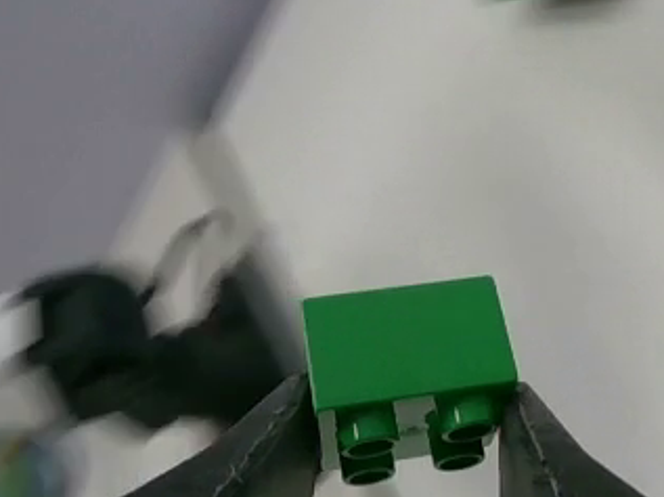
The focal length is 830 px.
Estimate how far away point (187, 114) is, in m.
0.73
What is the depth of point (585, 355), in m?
0.36
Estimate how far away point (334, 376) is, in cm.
12.9
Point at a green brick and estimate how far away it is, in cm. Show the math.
Pixel: (413, 374)
Edges: (312, 393), (515, 368)
Size in the image = √((515 - 312)² + (393 - 368)²) = 205 px
Physical size ≈ 3.2 cm
Depth = focal length × physical size / size in the image = 830 × 3.2 / 205 = 13.0 cm
